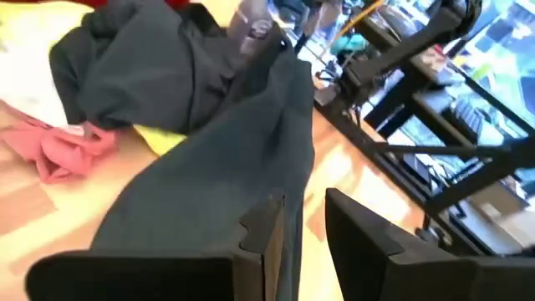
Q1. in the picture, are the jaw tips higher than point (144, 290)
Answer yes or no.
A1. Yes.

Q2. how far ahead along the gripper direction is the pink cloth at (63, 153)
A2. 187 millimeters.

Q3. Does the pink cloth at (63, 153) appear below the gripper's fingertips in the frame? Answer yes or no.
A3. No.

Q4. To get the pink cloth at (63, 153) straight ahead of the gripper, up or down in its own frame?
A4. Down.

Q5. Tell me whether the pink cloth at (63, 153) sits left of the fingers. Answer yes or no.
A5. Yes.

